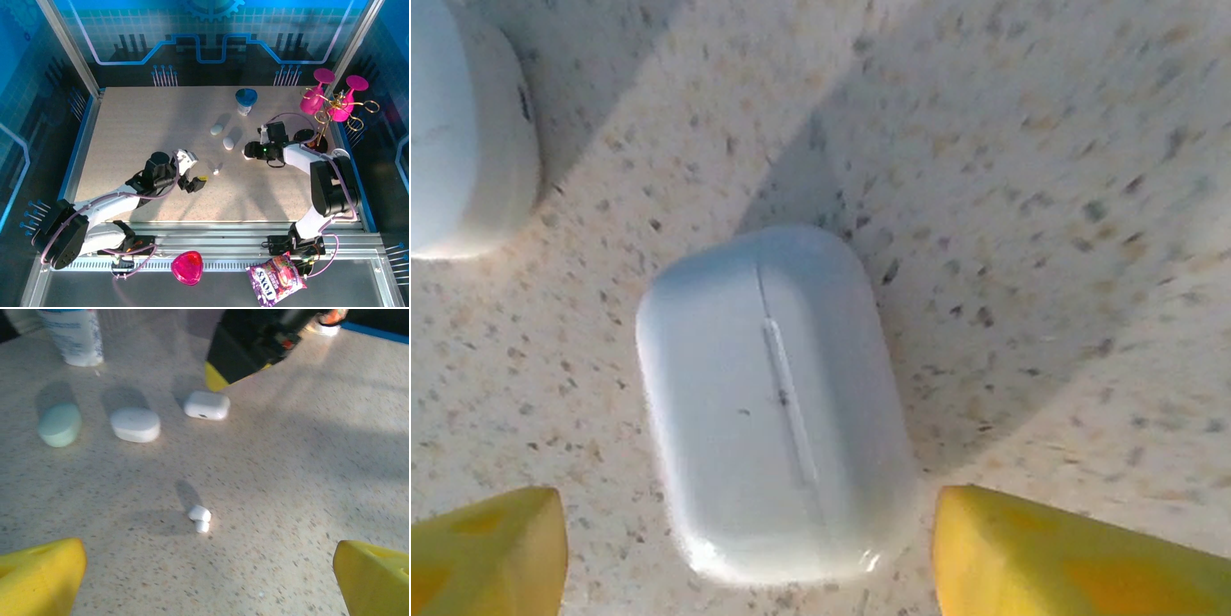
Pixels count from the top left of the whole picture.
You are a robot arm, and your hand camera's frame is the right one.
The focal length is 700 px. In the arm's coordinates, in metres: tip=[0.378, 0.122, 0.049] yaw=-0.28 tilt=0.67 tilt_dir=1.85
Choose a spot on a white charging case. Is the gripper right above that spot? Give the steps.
White charging case: pixel (777, 400)
Going straight down, the gripper lands at: (793, 493)
Error right in the picture ≈ -0.002 m
Error up in the picture ≈ 0.015 m
Picture right, in the arm's axes = (cos(yaw), sin(yaw)) = (cos(-0.28), sin(-0.28)) = (0.961, -0.276)
Picture up, in the arm's axes = (-sin(yaw), cos(yaw)) = (0.276, 0.961)
Move = error right · picture right + error up · picture up = -0.002 · (0.961, -0.276) + 0.015 · (0.276, 0.961) = (0.002, 0.015) m
Target = tip + move = (0.378, 0.122) + (0.002, 0.015) = (0.380, 0.137) m
Length of the move = √(0.002² + 0.015²) = 0.015 m
Lined up (within 0.02 m)? 0.015 < 0.02, so yes
